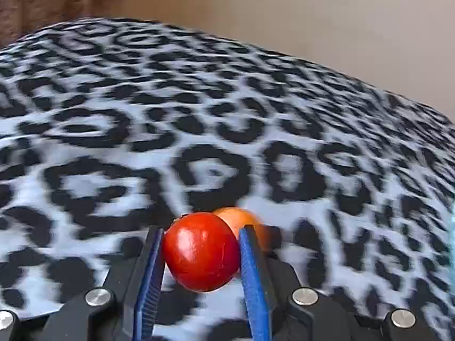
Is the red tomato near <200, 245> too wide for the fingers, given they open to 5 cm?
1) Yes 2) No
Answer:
2)
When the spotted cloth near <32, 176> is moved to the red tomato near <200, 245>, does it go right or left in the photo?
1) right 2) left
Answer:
1)
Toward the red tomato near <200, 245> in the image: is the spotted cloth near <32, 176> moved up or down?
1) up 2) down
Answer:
2)
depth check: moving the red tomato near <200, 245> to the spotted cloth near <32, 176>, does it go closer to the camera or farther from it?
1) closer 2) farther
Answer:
2)
